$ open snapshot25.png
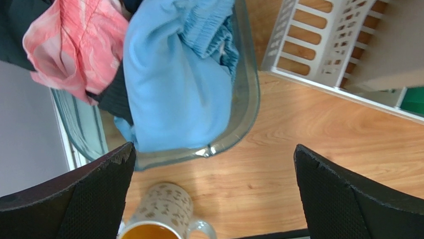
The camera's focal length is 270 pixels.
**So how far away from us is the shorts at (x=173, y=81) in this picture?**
It's about 26.2 cm away.

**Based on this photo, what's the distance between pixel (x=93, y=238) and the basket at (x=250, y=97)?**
approx 26.0 cm

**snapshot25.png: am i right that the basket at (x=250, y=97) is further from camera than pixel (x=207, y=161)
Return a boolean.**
false

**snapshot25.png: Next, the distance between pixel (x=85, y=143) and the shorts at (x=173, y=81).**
16.8 cm or so.

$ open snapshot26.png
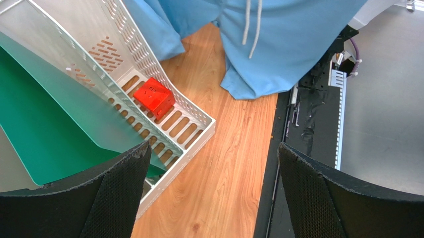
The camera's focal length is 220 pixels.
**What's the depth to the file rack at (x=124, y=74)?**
51.5 cm.

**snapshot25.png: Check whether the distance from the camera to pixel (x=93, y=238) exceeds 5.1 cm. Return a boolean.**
true

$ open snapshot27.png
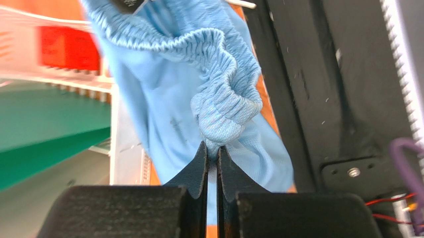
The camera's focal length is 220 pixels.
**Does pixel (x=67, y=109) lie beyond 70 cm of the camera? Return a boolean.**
false

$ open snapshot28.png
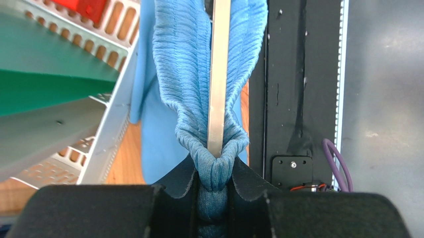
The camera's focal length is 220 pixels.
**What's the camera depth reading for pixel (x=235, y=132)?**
Roughly 11.2 cm from the viewpoint.

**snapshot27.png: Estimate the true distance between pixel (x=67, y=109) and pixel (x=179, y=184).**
About 30.0 cm.

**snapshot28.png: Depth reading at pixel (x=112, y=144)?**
It's about 36.3 cm away.

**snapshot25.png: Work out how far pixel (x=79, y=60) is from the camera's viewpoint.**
28.9 cm or so.

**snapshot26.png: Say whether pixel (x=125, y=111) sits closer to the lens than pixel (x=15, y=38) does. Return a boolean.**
false

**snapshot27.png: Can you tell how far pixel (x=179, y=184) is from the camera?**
Roughly 8.1 cm.

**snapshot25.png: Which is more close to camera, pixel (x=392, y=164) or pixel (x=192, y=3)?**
Pixel (x=192, y=3), by the look of it.

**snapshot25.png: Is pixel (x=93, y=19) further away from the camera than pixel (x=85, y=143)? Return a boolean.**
false

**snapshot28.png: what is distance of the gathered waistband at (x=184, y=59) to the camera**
I'd estimate 14.1 cm.

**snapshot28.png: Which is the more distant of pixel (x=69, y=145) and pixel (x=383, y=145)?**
Farther: pixel (x=383, y=145)

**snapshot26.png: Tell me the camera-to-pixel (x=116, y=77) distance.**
Around 50.1 cm.

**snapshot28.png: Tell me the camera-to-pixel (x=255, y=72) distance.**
The camera is 37.1 cm from pixel (x=255, y=72).

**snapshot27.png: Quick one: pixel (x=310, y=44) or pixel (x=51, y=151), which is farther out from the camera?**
Pixel (x=310, y=44), I'd say.

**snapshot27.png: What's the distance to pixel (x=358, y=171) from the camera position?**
Estimated at 26.8 cm.

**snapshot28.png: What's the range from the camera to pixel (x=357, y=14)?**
Somewhere near 34.8 cm.

